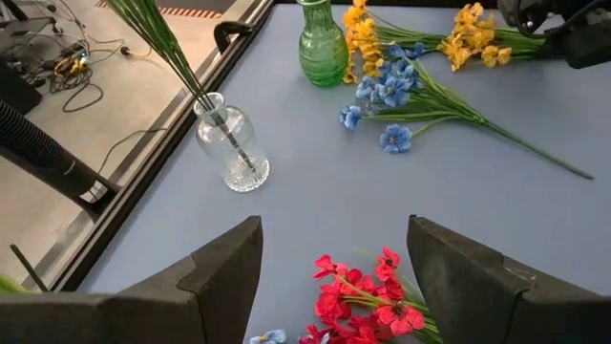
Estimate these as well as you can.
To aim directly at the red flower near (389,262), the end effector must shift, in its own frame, down.
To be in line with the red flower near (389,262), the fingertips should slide 70 mm right.
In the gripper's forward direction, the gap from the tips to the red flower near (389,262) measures 163 mm.
